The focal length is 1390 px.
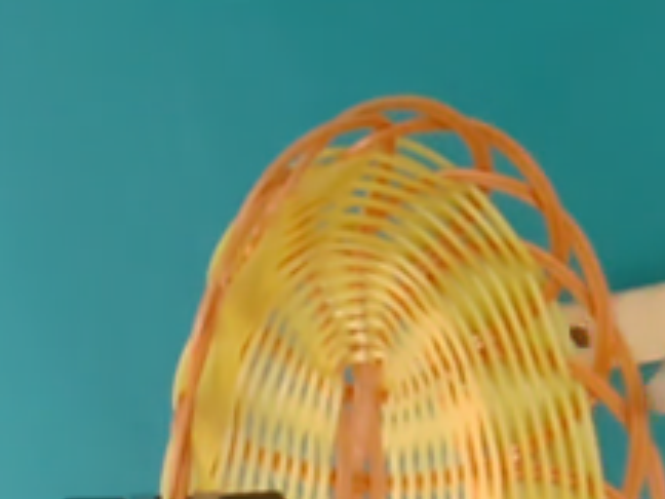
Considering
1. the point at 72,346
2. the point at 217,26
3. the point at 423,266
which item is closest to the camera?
the point at 423,266

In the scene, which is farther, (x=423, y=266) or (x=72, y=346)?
(x=72, y=346)

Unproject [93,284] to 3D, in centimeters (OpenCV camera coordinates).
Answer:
(-9.4, 1.4, 54.5)

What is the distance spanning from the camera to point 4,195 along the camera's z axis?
1.822 feet

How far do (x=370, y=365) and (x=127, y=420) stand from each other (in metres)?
0.296

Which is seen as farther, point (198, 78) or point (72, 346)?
point (72, 346)

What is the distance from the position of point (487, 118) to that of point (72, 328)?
0.192 metres

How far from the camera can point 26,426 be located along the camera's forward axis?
570 mm

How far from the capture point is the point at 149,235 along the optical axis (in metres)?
0.531

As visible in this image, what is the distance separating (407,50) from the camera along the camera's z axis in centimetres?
47.7

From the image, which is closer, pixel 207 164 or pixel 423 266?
pixel 423 266

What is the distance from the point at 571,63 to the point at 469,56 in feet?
0.110

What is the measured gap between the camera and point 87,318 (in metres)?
0.550

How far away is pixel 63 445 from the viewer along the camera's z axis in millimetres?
564

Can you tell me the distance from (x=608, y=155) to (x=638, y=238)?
0.092 ft

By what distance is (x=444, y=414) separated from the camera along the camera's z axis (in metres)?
0.269

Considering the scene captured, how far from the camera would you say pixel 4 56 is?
0.544 meters

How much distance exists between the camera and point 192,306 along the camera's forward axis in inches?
20.84

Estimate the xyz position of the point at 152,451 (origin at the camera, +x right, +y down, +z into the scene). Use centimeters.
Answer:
(-7.1, 7.9, 54.7)

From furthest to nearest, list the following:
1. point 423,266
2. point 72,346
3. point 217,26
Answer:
1. point 72,346
2. point 217,26
3. point 423,266

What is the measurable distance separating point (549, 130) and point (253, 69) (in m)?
0.109

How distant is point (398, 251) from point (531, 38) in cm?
21.2

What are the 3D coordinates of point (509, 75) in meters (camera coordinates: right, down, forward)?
(0.058, -0.058, 0.465)
